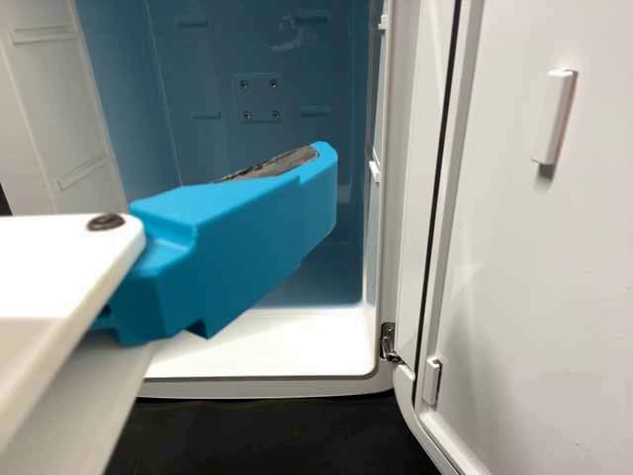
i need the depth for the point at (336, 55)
approximately 16.6 inches
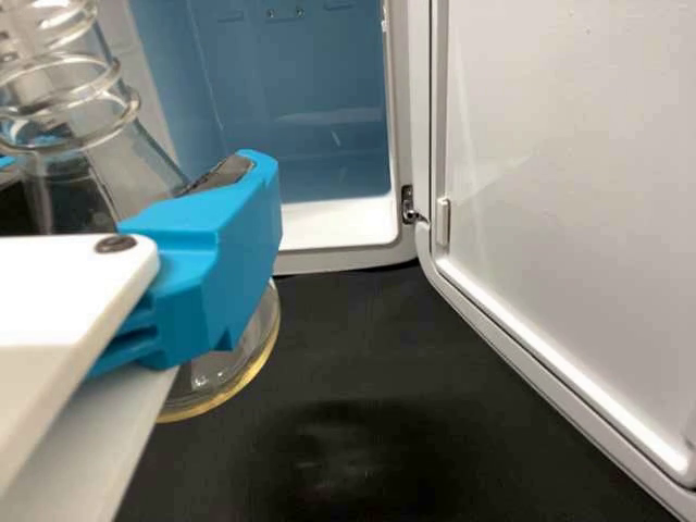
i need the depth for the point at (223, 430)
approximately 11.5 inches
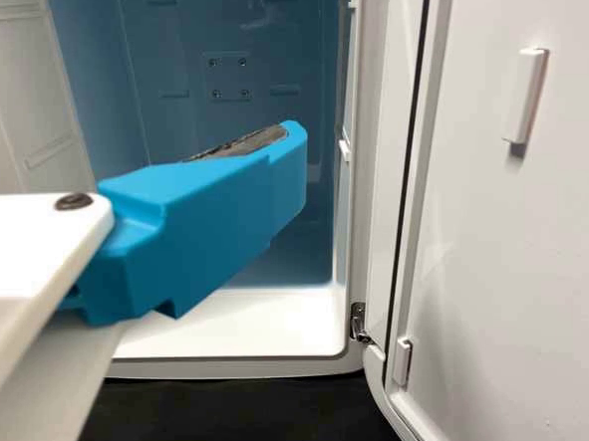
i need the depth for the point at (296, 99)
approximately 17.7 inches
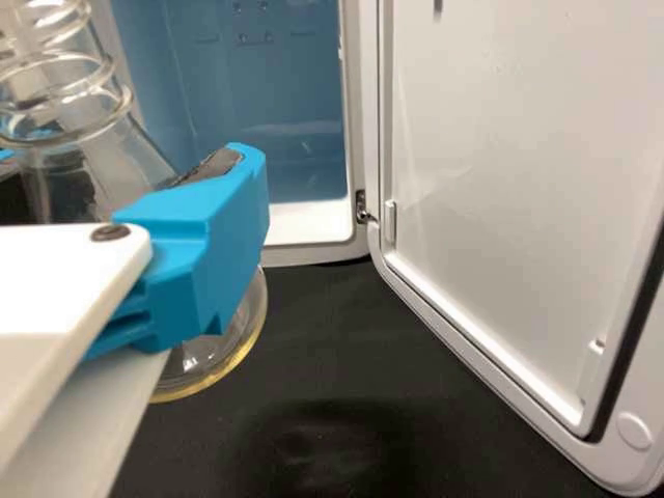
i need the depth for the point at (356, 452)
approximately 10.6 inches
